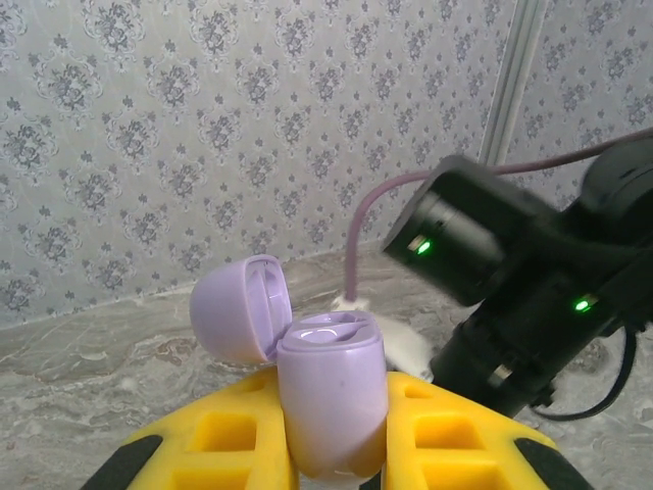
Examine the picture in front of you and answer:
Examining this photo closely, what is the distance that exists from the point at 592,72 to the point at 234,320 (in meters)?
0.861

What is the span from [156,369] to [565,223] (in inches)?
17.95

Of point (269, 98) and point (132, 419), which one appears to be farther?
point (269, 98)

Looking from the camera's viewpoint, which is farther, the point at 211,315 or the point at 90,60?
the point at 90,60

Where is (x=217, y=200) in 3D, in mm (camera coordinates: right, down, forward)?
(-176, -70, 622)

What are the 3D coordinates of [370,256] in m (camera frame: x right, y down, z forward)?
(0.074, 0.021, 0.750)

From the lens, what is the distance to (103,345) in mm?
504

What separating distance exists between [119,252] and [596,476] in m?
0.638

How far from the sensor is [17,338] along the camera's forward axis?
505mm

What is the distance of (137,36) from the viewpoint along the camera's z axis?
1.564ft

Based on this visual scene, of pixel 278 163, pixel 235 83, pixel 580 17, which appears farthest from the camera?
pixel 580 17

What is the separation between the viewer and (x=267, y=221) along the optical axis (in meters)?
0.684

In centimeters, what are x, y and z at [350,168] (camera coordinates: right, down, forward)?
(3.4, -13.9, 72.9)

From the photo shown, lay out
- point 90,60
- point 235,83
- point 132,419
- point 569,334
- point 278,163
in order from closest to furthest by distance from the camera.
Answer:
point 569,334
point 132,419
point 90,60
point 235,83
point 278,163

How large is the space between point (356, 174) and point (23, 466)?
60.1cm

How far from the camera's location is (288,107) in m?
0.616

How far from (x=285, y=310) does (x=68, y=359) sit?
0.513 metres

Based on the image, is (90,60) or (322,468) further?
(90,60)

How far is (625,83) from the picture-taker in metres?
0.668

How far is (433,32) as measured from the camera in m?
0.694

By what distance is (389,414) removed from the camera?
70mm

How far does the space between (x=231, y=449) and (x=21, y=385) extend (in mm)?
511

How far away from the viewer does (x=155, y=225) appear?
58.6 cm
